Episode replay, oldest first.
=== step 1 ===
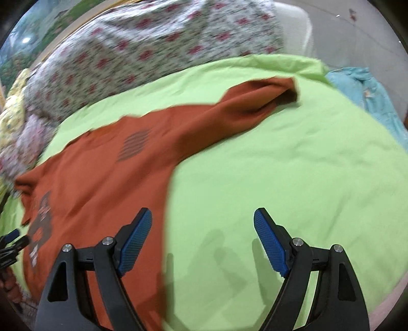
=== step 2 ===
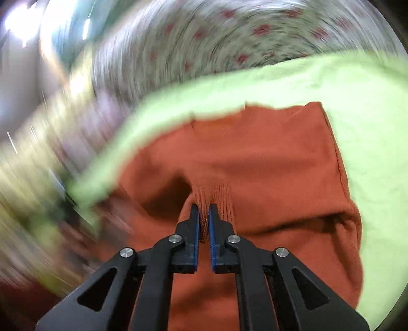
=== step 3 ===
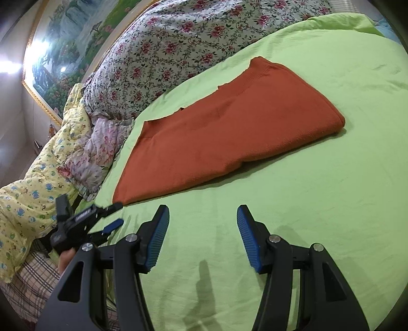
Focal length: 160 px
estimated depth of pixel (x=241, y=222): 10.5 cm.
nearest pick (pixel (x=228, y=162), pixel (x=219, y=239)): Pixel (x=219, y=239).
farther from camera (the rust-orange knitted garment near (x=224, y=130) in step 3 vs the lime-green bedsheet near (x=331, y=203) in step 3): The rust-orange knitted garment.
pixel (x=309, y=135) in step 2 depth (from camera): 17.9 cm.
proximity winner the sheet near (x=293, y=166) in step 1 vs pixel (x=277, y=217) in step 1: Pixel (x=277, y=217) in step 1.
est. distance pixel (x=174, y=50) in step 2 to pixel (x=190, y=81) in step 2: 12.0 cm.
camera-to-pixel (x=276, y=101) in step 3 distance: 19.9 cm.
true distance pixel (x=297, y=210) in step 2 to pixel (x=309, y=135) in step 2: 11.5 cm.
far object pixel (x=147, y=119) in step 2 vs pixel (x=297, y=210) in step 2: Pixel (x=147, y=119) in step 2.
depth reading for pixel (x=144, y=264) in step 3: 6.3 cm.
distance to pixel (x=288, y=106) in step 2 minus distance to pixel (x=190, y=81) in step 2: -21.3 cm.
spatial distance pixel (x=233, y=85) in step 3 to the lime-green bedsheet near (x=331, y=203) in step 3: 33.3 cm.
